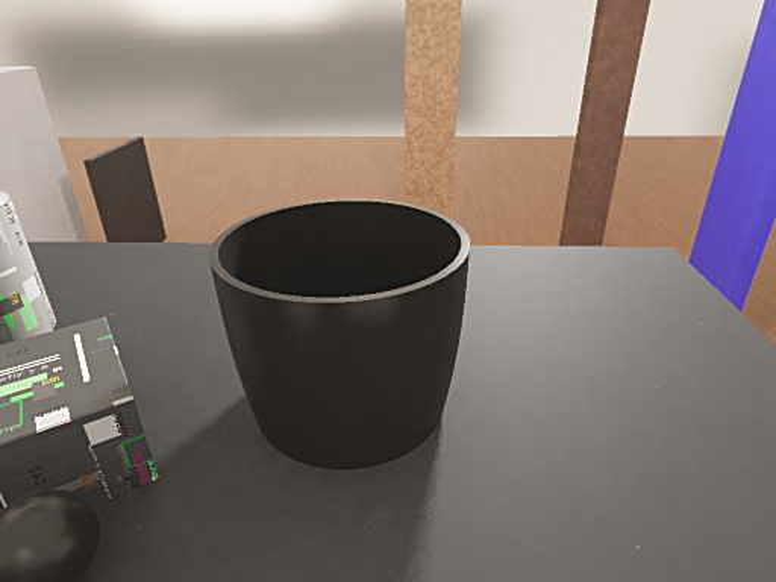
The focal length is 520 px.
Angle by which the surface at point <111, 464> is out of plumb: 0°
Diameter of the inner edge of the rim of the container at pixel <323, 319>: 5.0 inches
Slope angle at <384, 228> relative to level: 89°
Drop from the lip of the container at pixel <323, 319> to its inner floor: 4.2 inches
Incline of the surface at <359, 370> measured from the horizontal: 87°
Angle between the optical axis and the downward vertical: 61°
